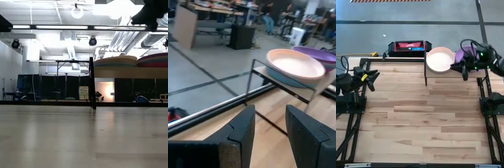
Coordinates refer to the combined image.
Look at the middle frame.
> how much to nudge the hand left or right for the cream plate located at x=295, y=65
right 0.108 m
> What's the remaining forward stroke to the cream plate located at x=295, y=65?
roughly 0.384 m
